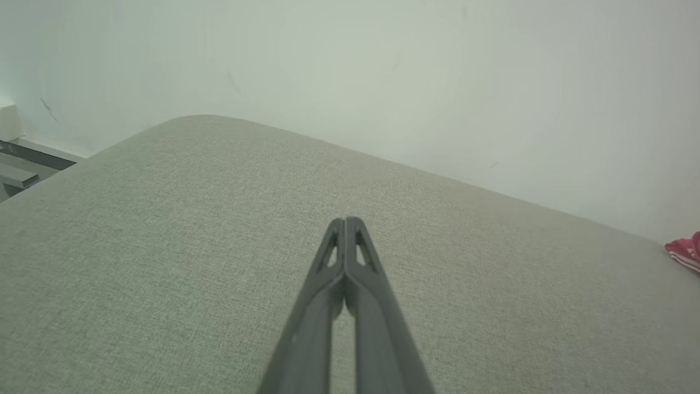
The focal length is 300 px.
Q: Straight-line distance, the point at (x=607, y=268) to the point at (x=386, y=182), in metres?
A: 0.294 metres
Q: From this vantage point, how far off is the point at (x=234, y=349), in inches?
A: 7.2 inches
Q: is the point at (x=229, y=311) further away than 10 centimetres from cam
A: yes
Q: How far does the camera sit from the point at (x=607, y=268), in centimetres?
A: 36.9 centimetres
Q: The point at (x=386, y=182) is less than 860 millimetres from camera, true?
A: yes
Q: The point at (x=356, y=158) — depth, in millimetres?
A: 466 millimetres
